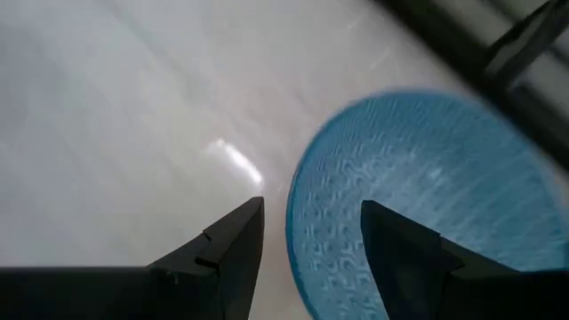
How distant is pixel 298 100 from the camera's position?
180mm

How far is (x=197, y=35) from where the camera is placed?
0.599 ft

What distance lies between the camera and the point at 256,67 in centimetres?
18.2

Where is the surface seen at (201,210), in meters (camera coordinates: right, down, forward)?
(-0.045, 0.026, 0.155)

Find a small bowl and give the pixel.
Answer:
[427, 204]

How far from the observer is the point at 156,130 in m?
0.163

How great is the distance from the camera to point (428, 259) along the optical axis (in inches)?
2.44

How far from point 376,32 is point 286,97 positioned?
0.084m

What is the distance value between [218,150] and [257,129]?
26 mm

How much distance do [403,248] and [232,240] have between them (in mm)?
43

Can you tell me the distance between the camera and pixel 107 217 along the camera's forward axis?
5.80 inches

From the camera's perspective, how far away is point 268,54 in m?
0.185

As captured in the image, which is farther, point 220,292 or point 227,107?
point 227,107

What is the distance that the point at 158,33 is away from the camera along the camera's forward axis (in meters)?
0.180

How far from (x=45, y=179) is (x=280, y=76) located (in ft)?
0.465

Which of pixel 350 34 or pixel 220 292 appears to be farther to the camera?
pixel 350 34

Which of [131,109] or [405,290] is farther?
[131,109]

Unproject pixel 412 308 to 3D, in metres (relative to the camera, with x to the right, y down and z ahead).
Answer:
(0.031, 0.036, 0.069)
